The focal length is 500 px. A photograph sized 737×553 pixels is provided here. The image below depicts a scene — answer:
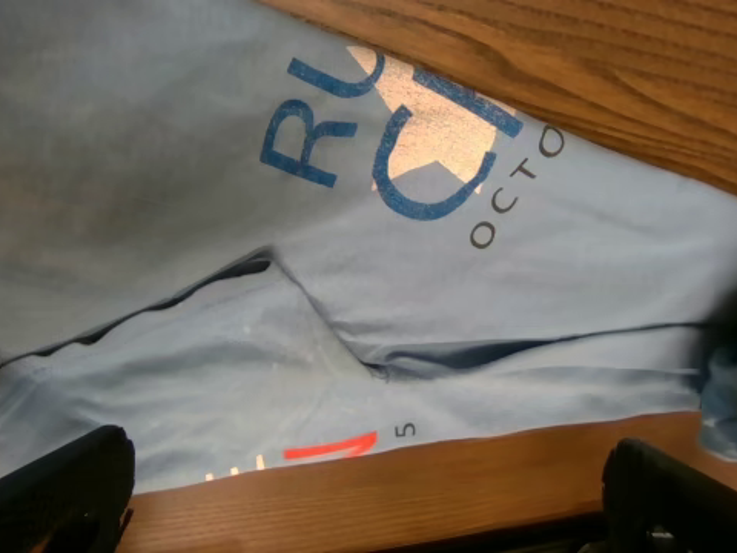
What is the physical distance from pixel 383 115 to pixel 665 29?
5.26 inches

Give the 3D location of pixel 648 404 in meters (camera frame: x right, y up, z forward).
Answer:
(0.226, -0.103, 0.397)

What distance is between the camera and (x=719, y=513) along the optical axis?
65mm

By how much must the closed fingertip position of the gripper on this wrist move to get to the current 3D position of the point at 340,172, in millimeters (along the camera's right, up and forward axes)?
(-11, 77, 112)

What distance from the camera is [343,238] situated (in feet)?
0.738

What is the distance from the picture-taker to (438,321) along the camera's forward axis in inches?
10.71

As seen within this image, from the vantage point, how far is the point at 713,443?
35.0cm

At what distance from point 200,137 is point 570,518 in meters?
0.477

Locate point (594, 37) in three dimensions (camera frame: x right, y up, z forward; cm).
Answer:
(9.5, 10.1, 20.8)

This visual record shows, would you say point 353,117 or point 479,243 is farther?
point 479,243

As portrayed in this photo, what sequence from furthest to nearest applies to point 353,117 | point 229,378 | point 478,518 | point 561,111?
1. point 478,518
2. point 229,378
3. point 561,111
4. point 353,117

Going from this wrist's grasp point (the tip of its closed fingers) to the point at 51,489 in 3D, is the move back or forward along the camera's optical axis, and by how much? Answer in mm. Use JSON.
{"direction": "back", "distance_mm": 23}

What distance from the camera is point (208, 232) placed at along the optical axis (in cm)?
20.4

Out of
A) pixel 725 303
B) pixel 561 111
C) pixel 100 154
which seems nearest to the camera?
pixel 100 154

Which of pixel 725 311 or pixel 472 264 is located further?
pixel 725 311

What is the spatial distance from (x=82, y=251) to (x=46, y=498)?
143 millimetres

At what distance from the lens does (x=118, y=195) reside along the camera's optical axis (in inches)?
7.28

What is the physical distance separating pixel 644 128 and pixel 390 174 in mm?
132

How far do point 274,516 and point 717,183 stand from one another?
339 millimetres

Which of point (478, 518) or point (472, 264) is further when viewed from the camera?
point (478, 518)

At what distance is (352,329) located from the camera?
0.256 m

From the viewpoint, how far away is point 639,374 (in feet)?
1.205

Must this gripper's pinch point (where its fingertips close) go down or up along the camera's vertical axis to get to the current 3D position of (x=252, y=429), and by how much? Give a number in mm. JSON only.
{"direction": "down", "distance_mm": 50}

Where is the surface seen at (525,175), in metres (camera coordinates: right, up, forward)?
(0.074, 0.048, 0.235)

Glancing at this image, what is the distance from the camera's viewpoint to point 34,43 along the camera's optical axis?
15.2 centimetres

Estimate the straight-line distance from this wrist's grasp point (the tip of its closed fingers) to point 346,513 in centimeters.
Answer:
28.9

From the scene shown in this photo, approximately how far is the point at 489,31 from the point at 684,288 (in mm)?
232
